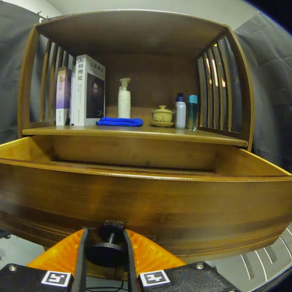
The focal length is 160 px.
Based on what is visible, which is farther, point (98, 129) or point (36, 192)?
point (98, 129)

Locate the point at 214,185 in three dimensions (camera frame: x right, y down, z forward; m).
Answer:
(0.063, 0.037, 0.133)

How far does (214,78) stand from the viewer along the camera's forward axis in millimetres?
484

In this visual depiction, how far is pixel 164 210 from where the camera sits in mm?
138

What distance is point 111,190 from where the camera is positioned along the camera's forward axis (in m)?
0.132

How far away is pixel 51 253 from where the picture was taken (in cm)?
7.3

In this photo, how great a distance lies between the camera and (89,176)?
128 millimetres

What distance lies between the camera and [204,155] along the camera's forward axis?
453 mm

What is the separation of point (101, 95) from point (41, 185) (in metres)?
0.503

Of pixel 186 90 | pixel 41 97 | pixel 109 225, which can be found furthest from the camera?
pixel 186 90

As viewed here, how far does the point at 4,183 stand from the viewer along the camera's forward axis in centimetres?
12.7

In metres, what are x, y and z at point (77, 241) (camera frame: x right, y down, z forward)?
(-0.050, 0.087, 0.101)

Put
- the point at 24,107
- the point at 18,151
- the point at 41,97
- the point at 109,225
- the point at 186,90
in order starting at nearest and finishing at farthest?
the point at 109,225, the point at 18,151, the point at 24,107, the point at 41,97, the point at 186,90

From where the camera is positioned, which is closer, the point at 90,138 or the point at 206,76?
the point at 90,138

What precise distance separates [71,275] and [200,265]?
0.069 metres

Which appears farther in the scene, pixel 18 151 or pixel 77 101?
pixel 77 101

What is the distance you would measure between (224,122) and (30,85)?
0.553 meters

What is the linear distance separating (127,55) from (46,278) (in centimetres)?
78.1

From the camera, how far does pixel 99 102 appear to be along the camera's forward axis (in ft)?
1.787

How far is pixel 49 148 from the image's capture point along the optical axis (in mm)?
416

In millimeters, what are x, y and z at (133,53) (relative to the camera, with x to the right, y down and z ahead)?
(-24, -463, 605)

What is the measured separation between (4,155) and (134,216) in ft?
0.946

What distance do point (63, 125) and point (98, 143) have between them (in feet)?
0.509
